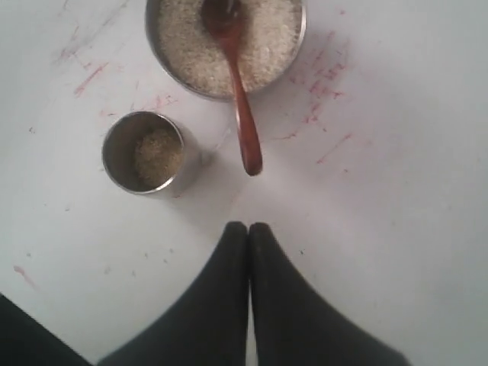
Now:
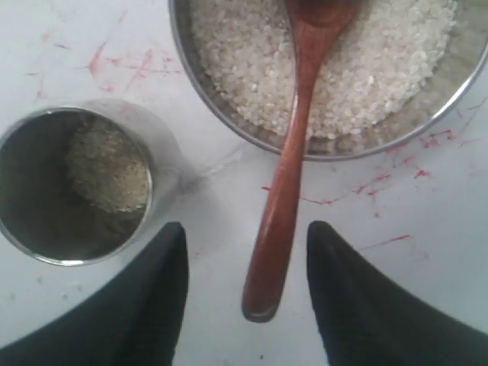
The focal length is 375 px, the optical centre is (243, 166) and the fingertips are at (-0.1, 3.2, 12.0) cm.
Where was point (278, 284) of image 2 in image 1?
[258, 152]
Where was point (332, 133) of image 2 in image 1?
[263, 84]
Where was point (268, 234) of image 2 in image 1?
[241, 128]
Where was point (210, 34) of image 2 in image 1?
[179, 63]
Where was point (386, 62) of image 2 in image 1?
[271, 38]
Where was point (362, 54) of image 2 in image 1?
[258, 40]
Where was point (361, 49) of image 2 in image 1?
[256, 38]
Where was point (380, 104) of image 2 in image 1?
[278, 59]
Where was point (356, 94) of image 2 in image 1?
[264, 60]
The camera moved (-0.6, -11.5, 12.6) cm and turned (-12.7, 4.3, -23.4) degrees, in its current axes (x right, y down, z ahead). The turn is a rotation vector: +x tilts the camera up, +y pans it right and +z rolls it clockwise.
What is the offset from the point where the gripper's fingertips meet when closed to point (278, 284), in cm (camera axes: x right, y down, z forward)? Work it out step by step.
Match in image 1: (258, 152)
Lens distortion: small
With the camera's turn undone = (258, 152) rotated by (12.7, -4.3, 23.4) degrees = (252, 71)
Shift in y = 71 − 284 = -213 px
Pixels from centre = 71 − 166 = -95 px
Depth = (focal length × move down − pixels from centre × move ahead) / shift = (375 × (-11.5) − (-95) × 12.6) / (-213) = (-4312.5 − (-1197)) / (-213) = -3115.5 / (-213) = 14.6 cm
Right of the camera = (x − centre x) × depth / focal length = (278 − 243) × 14.6 / 375 = 1.4 cm
Down from the camera = (y − centre y) × depth / focal length = (284 − 166) × 14.6 / 375 = 4.6 cm
From the fingertips = (right, down, depth) − fingertips = (1.4, 4.6, 14.6) − (-0.1, 3.2, 12.0) = (1.5, 1.4, 2.6) cm
Would the fingertips close on that exact spot? no
